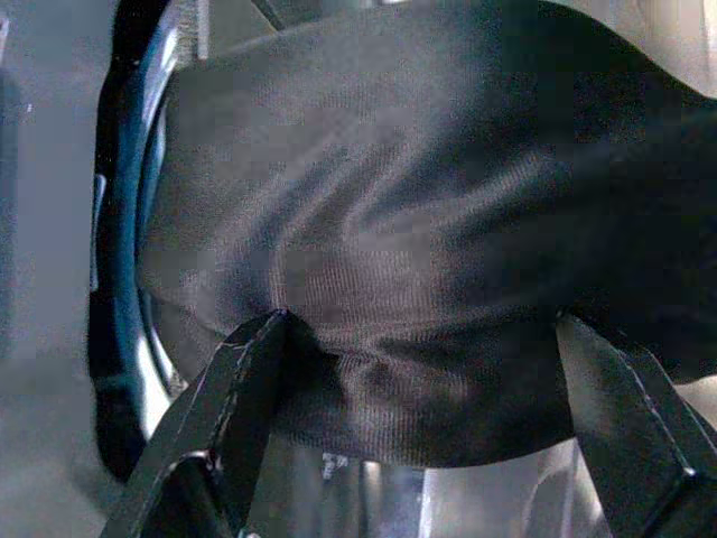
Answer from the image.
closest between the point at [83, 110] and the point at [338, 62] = point at [338, 62]
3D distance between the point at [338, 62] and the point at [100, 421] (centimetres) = 28
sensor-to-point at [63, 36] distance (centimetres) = 26
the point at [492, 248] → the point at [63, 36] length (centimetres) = 29
